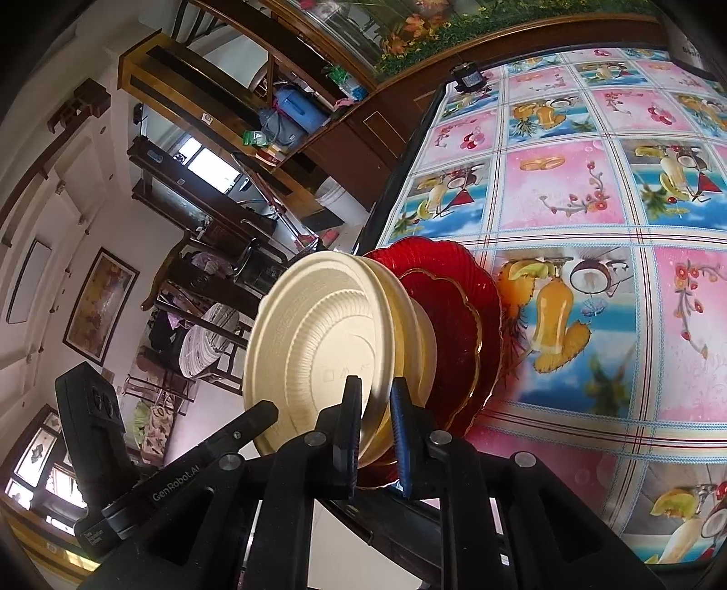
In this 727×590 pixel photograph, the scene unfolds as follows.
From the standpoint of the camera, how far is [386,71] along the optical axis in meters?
1.020

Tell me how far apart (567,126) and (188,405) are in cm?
431.7

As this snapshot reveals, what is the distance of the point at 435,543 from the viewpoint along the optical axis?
0.454 ft

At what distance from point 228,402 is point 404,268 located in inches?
100.63

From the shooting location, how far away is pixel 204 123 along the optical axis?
1459 millimetres

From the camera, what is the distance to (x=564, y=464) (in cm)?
11.6

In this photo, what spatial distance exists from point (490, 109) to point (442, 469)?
1.599 feet

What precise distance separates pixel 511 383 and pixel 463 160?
29.1 cm

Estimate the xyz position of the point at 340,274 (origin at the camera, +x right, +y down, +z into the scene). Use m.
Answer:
(-0.020, -0.024, 0.180)

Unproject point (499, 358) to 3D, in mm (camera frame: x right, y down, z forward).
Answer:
(76, 28, 152)

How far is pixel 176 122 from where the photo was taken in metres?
1.458

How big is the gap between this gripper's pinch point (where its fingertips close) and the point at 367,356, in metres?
0.045

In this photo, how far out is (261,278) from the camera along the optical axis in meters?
1.012

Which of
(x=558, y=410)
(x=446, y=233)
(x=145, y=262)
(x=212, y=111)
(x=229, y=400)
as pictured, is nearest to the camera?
(x=558, y=410)

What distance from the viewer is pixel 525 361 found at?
0.167 metres

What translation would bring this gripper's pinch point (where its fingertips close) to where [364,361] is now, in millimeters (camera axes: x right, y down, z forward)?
(-5, -5, 46)

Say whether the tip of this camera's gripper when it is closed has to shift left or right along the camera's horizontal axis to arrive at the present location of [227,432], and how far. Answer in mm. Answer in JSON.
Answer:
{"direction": "left", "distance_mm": 86}

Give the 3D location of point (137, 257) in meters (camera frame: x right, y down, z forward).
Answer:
(-4.050, -0.958, 3.541)

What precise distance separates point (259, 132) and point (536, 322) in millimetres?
2022

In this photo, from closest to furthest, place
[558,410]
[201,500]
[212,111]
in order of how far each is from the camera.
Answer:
[201,500] → [558,410] → [212,111]

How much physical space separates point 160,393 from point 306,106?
3995 millimetres

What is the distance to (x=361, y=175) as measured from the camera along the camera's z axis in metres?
1.576

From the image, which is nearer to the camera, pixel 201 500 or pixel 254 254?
pixel 201 500

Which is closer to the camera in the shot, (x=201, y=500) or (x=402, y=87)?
(x=201, y=500)

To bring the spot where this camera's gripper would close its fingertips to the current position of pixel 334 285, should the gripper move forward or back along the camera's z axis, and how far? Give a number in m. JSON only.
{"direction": "forward", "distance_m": 0.063}

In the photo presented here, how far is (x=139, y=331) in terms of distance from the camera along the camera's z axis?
354.6 centimetres

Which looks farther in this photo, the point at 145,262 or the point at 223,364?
the point at 145,262
